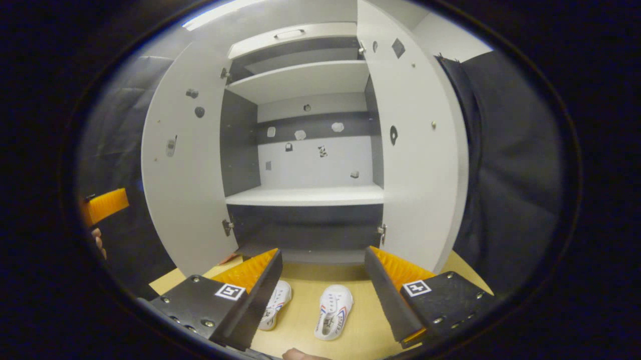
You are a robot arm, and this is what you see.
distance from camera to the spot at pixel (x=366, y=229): 22.4 in
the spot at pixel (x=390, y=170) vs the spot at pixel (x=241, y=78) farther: the spot at pixel (x=241, y=78)
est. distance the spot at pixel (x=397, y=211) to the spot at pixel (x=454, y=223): 6.4 in
